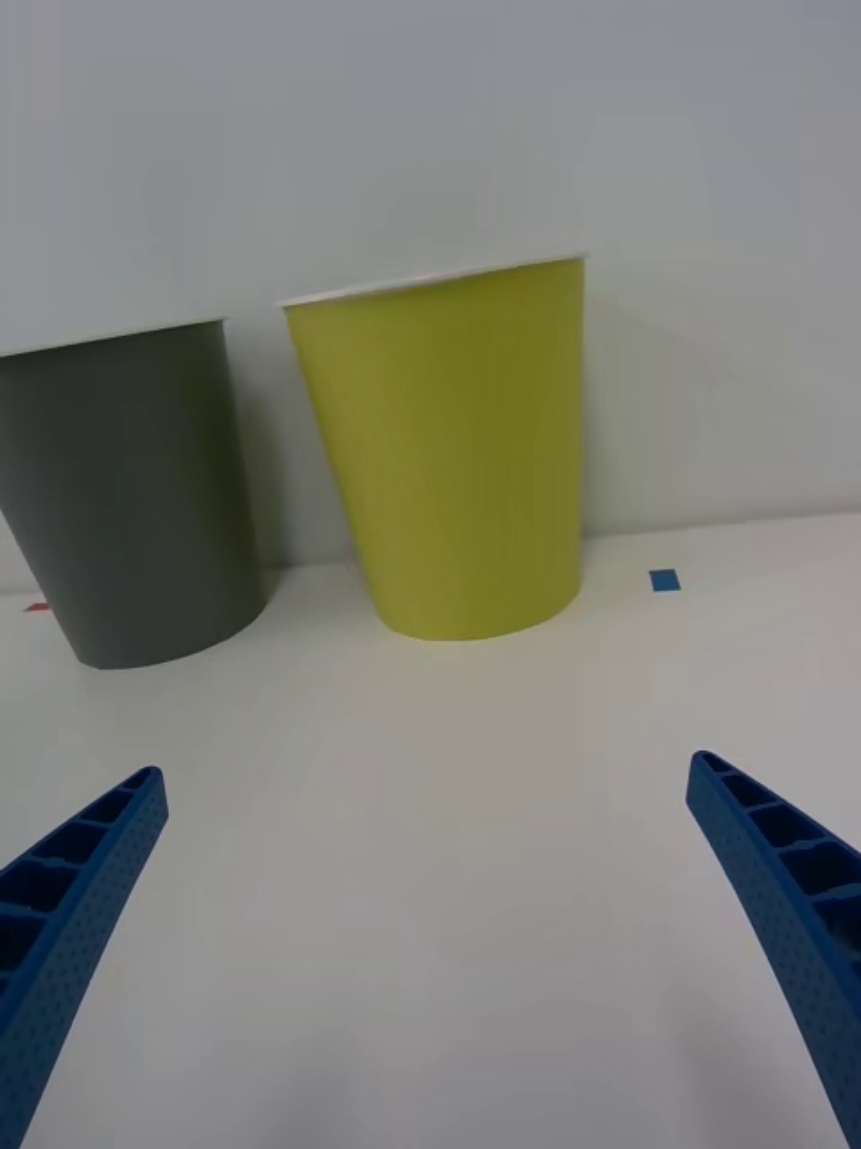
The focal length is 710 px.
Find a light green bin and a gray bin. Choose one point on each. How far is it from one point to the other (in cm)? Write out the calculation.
Light green bin: pixel (458, 447), depth ≈ 42.7 cm
Gray bin: pixel (135, 496), depth ≈ 47.7 cm
Offset in the image plane ≈ 21.9 cm
Depth offset = 47.7 − 42.7 = 5.0 cm
Distance = √(offset in the image plane² + depth offset²) = √(21.9² + 5.0²) = 22.5 cm
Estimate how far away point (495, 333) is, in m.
0.397
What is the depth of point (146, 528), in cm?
48.9
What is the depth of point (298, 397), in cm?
61.6
